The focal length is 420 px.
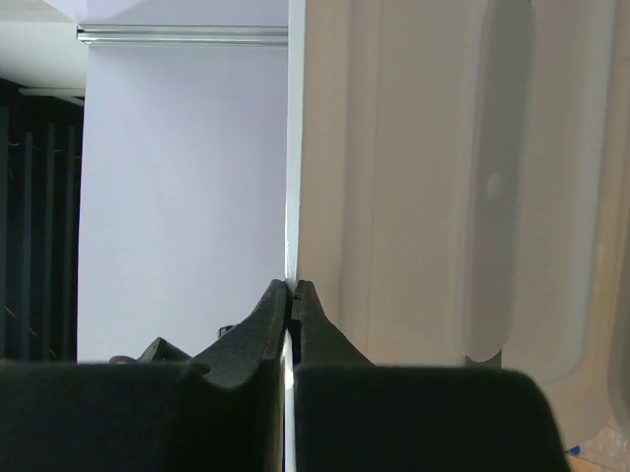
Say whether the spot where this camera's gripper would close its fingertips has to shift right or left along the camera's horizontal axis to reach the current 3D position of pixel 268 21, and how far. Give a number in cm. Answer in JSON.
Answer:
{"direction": "left", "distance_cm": 8.5}

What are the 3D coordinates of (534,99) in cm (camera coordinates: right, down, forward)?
(10.4, -6.5, 20.1)

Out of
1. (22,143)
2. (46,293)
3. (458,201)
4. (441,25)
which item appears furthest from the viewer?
(46,293)

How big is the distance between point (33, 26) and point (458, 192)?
1.54 metres

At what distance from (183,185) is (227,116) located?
0.17 metres

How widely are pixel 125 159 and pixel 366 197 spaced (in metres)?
0.86

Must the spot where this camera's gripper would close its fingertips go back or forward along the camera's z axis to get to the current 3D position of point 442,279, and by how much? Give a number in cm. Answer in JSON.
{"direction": "forward", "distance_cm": 6.1}

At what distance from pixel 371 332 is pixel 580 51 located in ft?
0.54

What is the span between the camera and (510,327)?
0.22 meters

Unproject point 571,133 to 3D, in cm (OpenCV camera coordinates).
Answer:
(12.7, -5.1, 20.9)

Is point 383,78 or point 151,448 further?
point 383,78

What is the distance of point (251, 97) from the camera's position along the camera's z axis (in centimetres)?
87.5

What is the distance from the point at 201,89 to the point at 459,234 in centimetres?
81.0

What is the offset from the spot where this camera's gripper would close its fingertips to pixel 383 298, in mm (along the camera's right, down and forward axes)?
(40, 11, 52)

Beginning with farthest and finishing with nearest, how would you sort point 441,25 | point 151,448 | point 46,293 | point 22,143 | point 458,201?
point 46,293, point 22,143, point 458,201, point 441,25, point 151,448

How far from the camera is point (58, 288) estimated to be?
2.60 meters

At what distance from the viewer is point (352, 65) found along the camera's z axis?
0.577ft

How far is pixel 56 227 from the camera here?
2517 mm

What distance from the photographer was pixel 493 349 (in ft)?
0.74

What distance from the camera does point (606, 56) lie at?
203 millimetres

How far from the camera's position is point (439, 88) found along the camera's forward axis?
19.0 centimetres

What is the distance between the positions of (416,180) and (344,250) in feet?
0.16

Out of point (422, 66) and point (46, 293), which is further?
point (46, 293)

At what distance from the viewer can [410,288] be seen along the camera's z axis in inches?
8.11

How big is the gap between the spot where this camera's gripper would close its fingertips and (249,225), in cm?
75.2

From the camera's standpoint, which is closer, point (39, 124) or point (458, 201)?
point (458, 201)

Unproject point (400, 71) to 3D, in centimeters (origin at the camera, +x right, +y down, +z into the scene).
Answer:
(3.7, -7.2, 18.5)
